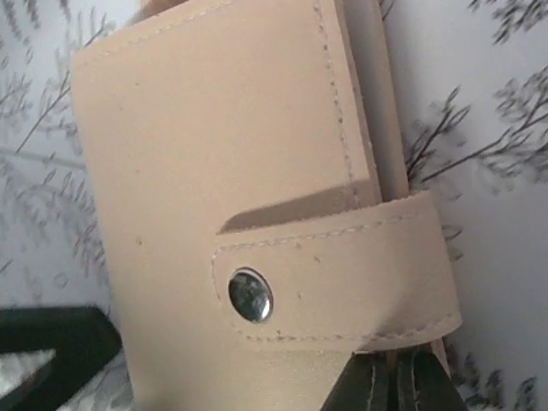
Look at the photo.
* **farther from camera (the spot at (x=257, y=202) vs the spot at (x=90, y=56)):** spot at (x=90, y=56)
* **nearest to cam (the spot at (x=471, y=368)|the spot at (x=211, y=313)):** spot at (x=471, y=368)
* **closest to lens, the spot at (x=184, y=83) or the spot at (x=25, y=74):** spot at (x=184, y=83)
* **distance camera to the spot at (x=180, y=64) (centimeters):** 11.0
